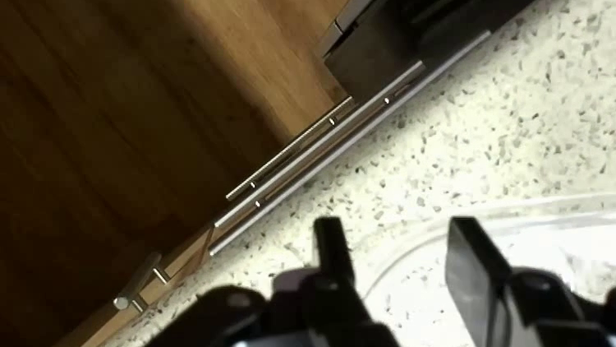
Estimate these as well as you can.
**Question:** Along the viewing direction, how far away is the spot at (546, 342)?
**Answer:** The camera is 100 mm from the spot at (546, 342).

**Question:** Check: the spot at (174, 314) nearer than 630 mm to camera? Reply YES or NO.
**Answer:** YES

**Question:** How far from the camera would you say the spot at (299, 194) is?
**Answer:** The depth is 265 mm.

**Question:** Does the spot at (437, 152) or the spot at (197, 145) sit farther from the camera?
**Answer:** I think the spot at (197, 145).

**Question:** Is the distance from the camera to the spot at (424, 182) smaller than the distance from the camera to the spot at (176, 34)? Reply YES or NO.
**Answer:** YES

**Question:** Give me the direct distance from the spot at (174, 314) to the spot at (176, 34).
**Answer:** Looks like 891 mm.

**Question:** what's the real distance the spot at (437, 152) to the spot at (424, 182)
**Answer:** Estimated: 14 mm.

